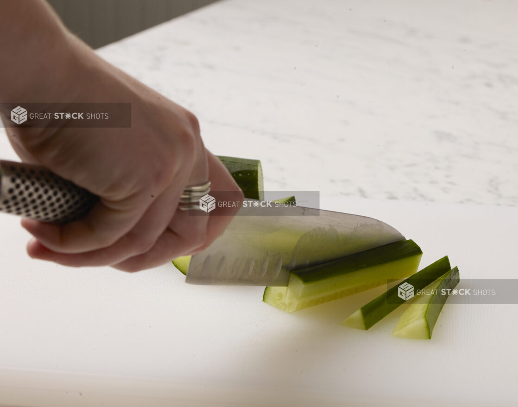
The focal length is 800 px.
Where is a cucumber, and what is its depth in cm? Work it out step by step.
Pixel: (345, 276)
Endpoints: (264, 301), (421, 251)
Apparent size = sqrt((421 - 264)^2 + (301 - 251)^2) = 165 px
Physical size: about 10.7 cm
Distance from the camera = focal length * physical size / apparent size = 800 * 10.7 / 165 = 51.9 cm
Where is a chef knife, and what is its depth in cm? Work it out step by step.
Pixel: (283, 244)
Endpoints: (190, 262), (394, 228)
Apparent size = sqrt((394 - 190)^2 + (262 - 228)^2) = 207 px
Physical size: about 13.2 cm
Distance from the camera = focal length * physical size / apparent size = 800 * 13.2 / 207 = 51.0 cm
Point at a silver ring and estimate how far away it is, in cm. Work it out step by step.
Pixel: (193, 196)
Endpoints: (178, 208), (210, 181)
Apparent size = sqrt((210 - 178)^2 + (208 - 181)^2) = 42 px
Physical size: about 2.1 cm
Distance from the camera = focal length * physical size / apparent size = 800 * 2.1 / 42 = 40.0 cm
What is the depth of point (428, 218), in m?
0.646
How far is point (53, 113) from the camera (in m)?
0.362
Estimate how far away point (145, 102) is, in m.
0.377
